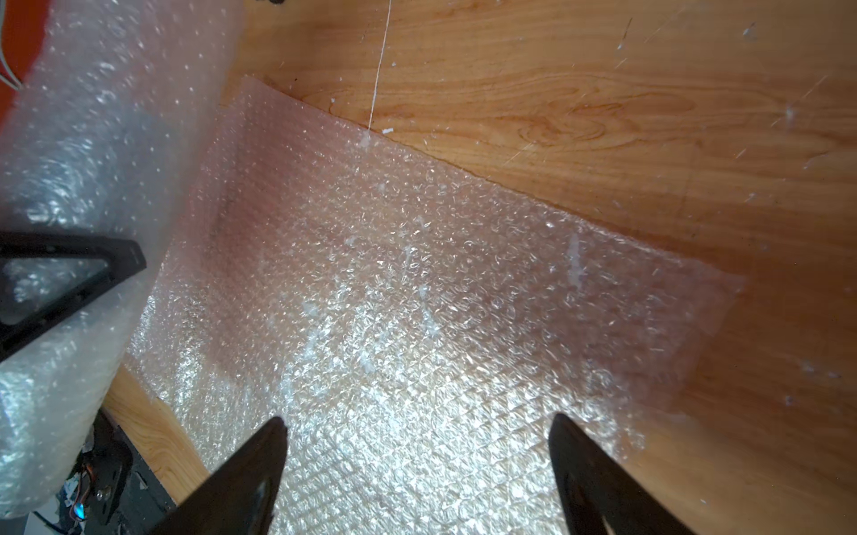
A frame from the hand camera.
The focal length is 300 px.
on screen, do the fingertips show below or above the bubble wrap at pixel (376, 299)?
below

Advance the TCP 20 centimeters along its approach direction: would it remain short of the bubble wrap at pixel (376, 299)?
no

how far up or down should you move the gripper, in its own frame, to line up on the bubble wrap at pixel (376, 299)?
down 3.0 centimeters

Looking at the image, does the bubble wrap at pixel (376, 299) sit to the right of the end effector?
no

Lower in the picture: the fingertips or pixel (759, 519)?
pixel (759, 519)

